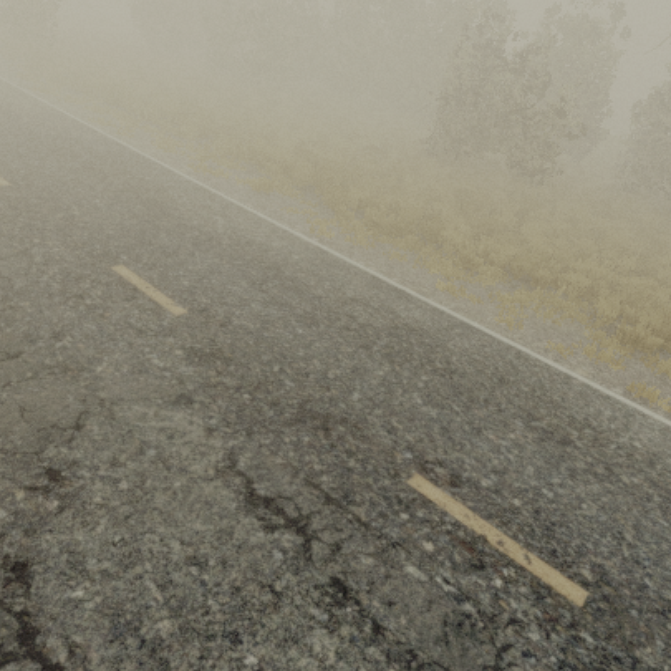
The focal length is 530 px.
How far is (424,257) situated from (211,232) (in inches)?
159

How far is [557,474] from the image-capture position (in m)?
5.09

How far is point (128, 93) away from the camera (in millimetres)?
17397

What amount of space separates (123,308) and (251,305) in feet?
5.00

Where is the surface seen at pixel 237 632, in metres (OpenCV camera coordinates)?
(-0.61, 1.88, 3.35)

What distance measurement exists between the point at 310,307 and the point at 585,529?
4316 millimetres

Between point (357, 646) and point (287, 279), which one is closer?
point (357, 646)

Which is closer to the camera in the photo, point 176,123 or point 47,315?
point 47,315

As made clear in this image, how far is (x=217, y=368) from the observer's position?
5691 mm

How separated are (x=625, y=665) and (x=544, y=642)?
56cm

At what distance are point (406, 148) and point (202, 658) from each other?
1902cm

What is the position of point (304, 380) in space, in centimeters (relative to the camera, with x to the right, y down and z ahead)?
(-33, 49, 576)

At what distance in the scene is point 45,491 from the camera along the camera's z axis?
4.08 meters

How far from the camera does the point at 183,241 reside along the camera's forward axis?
8.50m

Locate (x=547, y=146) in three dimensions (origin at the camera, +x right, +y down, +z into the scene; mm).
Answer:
(7340, -6502, 18016)

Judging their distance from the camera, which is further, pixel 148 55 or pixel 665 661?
pixel 148 55

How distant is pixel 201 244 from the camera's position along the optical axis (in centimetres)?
852

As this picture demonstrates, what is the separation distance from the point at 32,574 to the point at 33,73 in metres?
21.2

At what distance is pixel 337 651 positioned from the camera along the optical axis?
331 centimetres

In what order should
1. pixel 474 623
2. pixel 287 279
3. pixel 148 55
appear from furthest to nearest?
pixel 148 55 → pixel 287 279 → pixel 474 623

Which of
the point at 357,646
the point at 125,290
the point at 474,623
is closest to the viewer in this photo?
the point at 357,646

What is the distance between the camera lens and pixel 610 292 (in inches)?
447

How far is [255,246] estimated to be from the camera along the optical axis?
896 centimetres
